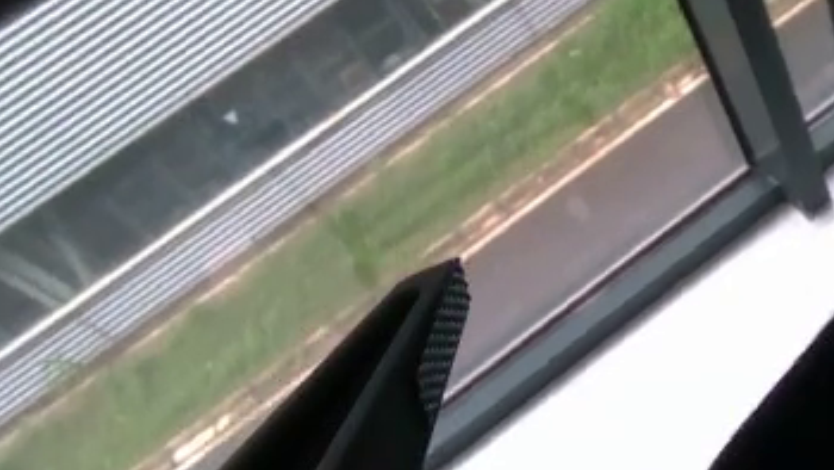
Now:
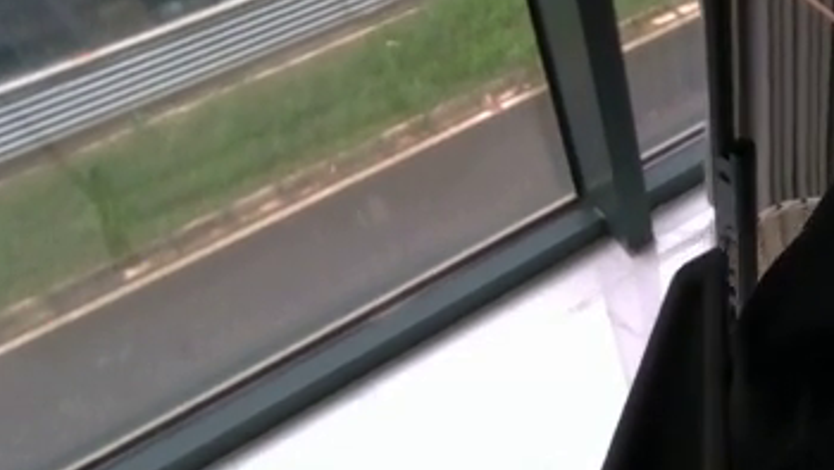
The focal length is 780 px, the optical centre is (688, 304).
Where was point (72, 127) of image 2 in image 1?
[329, 182]
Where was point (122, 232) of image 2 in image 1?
[376, 263]
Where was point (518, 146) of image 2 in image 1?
[692, 129]
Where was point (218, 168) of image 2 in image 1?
[443, 193]
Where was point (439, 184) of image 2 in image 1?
[632, 178]
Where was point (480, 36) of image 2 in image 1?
[653, 28]
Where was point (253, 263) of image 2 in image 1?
[484, 273]
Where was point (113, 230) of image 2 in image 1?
[368, 262]
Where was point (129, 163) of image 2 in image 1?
[376, 200]
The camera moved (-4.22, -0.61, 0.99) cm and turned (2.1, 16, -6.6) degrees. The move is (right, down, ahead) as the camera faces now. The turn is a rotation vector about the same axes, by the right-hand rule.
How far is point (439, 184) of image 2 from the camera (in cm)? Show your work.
In image 1: (632, 178)
Lens distortion: small
Without the rotation = (632, 178) rotated by (-2.1, -16, 6.6) degrees = (418, 182)
Disparity in x = 418 - 439 = -21 px
Pixels from centre = 418 - 688 = -270 px
Depth = (focal length * move right - pixels from centre * move ahead) / disparity = (780 * (-4.22) - (-270) * 0.99) / (-21) = (-3291.6 - (-267.3)) / (-21) = -3024.3 / (-21) = 144.0 cm
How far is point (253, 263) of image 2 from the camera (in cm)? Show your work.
In image 1: (484, 273)
Lens distortion: small
Without the rotation = (484, 273) rotated by (-2.1, -16, 6.6) degrees = (231, 260)
Disparity in x = 231 - 253 = -22 px
Pixels from centre = 231 - 688 = -457 px
Depth = (focal length * move right - pixels from centre * move ahead) / disparity = (780 * (-4.22) - (-457) * 0.99) / (-22) = (-3291.6 - (-452.43)) / (-22) = -2839.17 / (-22) = 129.1 cm
